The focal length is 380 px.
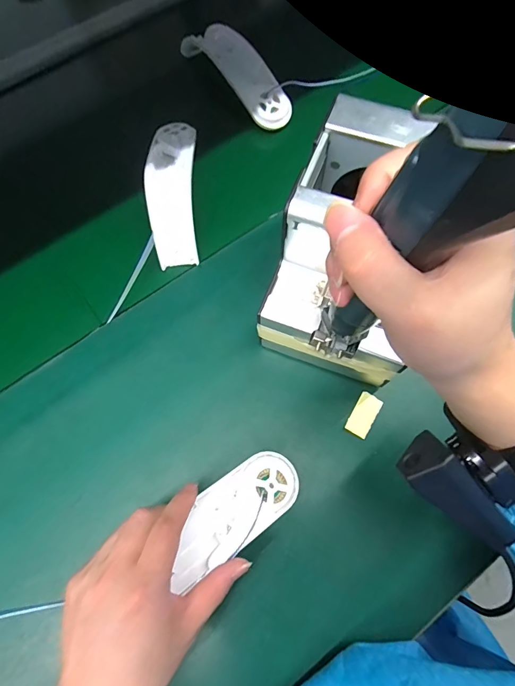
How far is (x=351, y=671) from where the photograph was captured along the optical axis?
0.257m

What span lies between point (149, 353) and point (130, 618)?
225 mm

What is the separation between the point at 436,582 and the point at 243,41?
0.663 m

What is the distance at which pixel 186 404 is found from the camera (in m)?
0.378

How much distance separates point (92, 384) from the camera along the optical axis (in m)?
0.377

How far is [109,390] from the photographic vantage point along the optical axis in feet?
1.237

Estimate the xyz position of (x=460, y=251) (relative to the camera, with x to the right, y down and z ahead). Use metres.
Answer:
(0.083, -0.037, 0.154)

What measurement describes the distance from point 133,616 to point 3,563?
17.4cm

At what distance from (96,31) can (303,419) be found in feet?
2.076

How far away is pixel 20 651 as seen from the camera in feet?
1.033

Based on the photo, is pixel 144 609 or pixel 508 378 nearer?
pixel 508 378

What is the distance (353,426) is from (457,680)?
18.7 cm

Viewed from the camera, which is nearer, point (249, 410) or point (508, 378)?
point (508, 378)

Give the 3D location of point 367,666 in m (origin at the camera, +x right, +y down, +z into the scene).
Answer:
(0.072, 0.212, 0.248)

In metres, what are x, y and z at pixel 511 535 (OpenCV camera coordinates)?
(0.144, 0.109, 0.215)

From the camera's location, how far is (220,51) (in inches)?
19.83

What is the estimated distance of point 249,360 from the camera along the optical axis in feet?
1.270

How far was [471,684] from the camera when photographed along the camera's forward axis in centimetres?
19.3

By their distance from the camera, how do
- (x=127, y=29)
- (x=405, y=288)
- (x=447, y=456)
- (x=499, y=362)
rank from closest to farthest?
(x=405, y=288) → (x=499, y=362) → (x=447, y=456) → (x=127, y=29)

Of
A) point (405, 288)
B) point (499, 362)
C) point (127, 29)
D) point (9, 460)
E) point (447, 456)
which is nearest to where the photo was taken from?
point (405, 288)

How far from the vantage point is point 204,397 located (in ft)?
1.246

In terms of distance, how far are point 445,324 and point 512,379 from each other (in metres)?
0.062

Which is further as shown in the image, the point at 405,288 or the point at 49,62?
the point at 49,62
